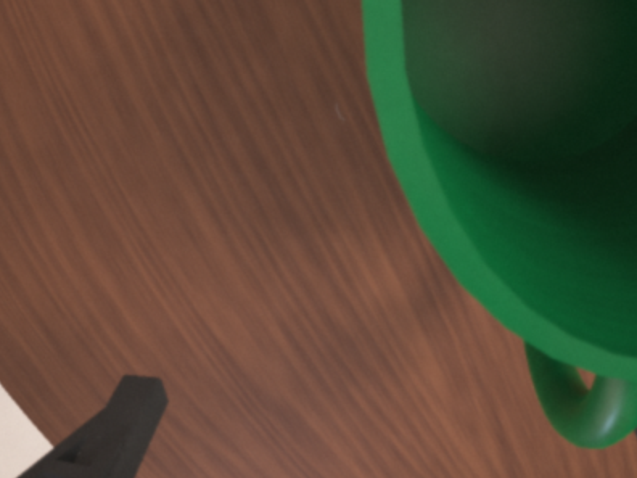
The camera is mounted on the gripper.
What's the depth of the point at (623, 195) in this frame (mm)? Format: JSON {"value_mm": 93}
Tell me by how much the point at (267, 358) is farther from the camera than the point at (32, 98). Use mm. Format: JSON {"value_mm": 26}
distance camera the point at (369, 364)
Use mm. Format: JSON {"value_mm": 156}
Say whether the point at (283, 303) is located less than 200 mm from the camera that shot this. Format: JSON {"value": true}
